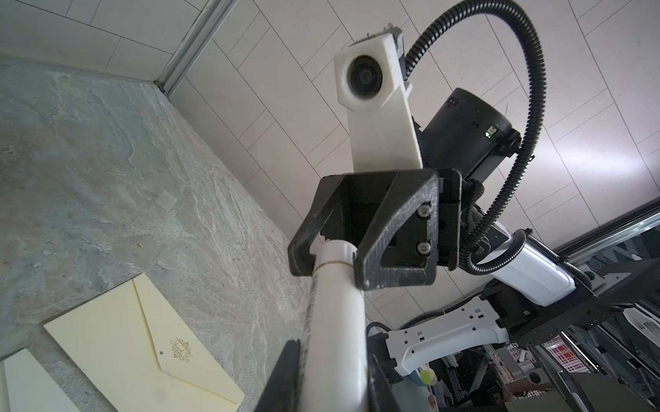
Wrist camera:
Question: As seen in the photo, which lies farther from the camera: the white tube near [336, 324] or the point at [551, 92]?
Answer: point at [551, 92]

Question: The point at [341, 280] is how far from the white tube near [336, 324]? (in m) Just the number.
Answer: 0.019

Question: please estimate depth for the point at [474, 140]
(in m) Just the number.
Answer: 0.204

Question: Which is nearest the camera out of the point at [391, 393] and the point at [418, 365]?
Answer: point at [391, 393]

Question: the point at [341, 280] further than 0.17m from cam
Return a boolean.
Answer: false

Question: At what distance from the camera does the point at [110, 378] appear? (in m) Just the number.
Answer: 0.237

